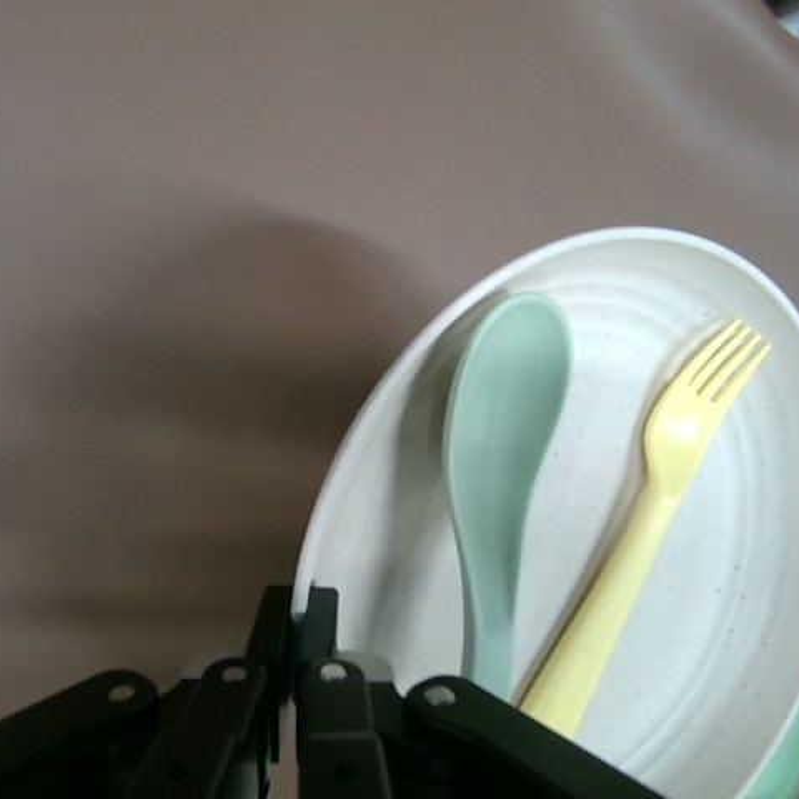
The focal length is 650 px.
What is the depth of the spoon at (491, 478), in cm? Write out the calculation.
Real size ≈ 9.0 cm
Endpoints: (464, 628), (526, 294)
Size in pixels = √((526 - 464)² + (628 - 294)²) = 340 px
Depth = focal length × real size / size in pixels = 650 × 9.0 / 340 = 17.2 cm
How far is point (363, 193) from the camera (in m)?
0.27
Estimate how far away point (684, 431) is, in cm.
19.9
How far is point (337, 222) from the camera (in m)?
0.26
